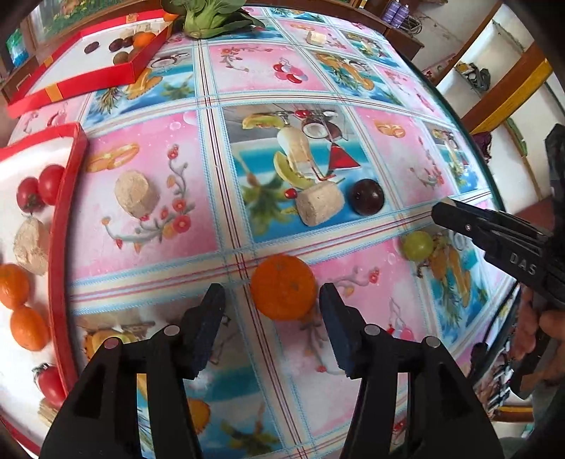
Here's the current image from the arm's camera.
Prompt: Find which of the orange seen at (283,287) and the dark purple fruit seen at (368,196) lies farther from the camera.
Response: dark purple fruit

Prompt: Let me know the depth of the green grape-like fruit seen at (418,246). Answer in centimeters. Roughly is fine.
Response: 14

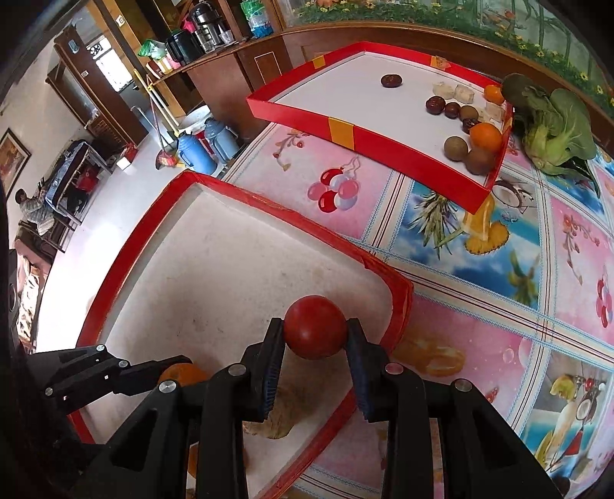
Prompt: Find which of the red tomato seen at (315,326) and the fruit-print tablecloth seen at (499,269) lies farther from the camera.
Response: fruit-print tablecloth

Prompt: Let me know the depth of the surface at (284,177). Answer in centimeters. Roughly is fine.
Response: 19

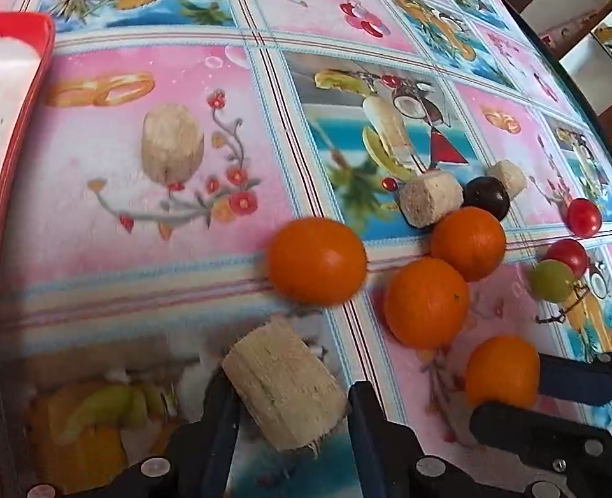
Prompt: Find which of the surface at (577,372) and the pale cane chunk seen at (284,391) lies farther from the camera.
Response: surface at (577,372)

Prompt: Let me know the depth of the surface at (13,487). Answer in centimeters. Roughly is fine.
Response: 8

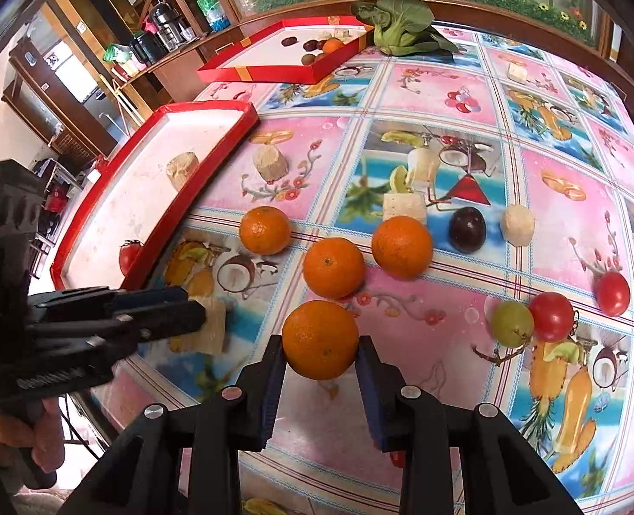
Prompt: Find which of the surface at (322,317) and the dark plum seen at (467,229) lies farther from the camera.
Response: dark plum seen at (467,229)

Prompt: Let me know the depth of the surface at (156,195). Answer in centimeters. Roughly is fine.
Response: 26

